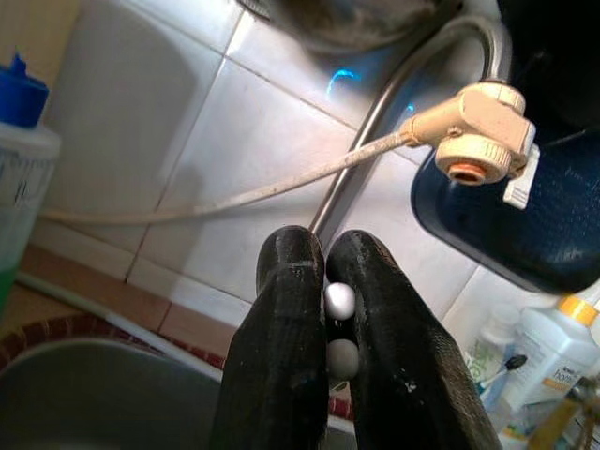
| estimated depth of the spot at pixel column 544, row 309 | 475mm |
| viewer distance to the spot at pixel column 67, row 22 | 302mm |
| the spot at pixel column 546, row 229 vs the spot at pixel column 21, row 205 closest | the spot at pixel column 21, row 205 |
